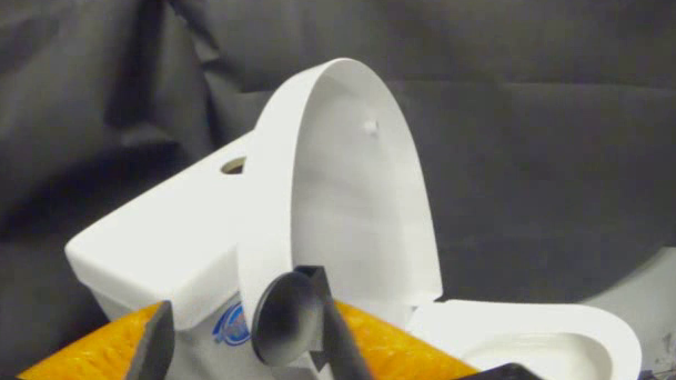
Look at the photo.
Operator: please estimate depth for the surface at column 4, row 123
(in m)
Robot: 0.213 m
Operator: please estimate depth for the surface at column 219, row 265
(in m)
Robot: 0.199 m
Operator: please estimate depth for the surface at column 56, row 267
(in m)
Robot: 0.267 m
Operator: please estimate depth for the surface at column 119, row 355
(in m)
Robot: 0.090 m
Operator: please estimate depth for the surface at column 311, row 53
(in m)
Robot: 0.565 m
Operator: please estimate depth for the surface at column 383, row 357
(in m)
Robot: 0.101 m
